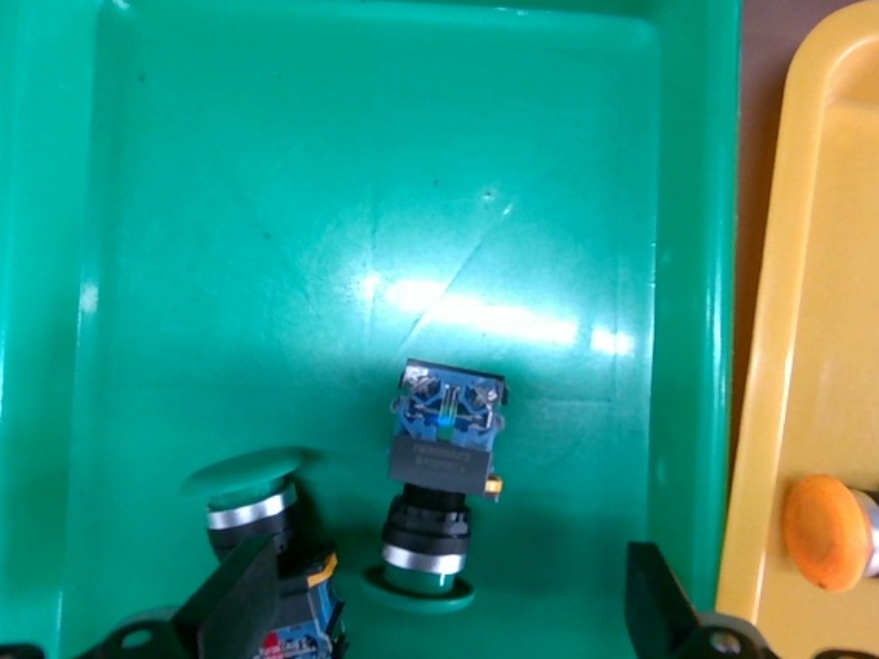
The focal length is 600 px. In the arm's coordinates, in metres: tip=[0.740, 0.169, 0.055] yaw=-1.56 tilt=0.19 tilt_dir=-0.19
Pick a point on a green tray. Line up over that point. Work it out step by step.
Green tray: at (387, 199)
Where the gripper would land: (459, 528)
Offset right in the picture ≈ -0.026 m
Offset up in the picture ≈ 0.116 m
Picture right, in the arm's axes = (cos(yaw), sin(yaw)) = (cos(-1.56), sin(-1.56)) = (0.011, -1.000)
Picture up, in the arm's axes = (-sin(yaw), cos(yaw)) = (1.000, 0.011)
Move = offset right × picture right + offset up × picture up = -0.026 × (0.011, -1.000) + 0.116 × (1.000, 0.011) = (0.116, 0.027) m
New position = tip + move = (0.740, 0.169) + (0.116, 0.027) = (0.856, 0.196) m
Length of the move = √(0.116² + 0.027²) = 0.119 m
Lined up before moving (within 0.02 m)? 0.119 ≥ 0.02, so no
